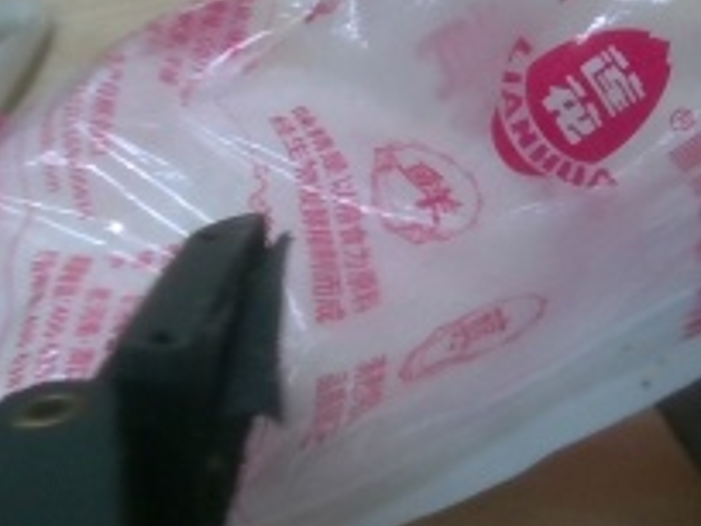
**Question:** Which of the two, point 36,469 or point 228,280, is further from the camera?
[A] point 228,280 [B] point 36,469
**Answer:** A

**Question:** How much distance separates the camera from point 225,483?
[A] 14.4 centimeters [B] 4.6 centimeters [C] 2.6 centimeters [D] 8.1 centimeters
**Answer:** D

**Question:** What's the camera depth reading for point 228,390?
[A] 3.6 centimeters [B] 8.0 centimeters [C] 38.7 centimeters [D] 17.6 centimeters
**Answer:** B

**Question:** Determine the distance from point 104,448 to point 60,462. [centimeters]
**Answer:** 0.3 centimeters

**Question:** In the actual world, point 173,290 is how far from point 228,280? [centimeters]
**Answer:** 0.6 centimeters

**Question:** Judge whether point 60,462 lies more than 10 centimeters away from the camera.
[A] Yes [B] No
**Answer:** B

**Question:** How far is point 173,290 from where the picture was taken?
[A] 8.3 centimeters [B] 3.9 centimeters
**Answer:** A

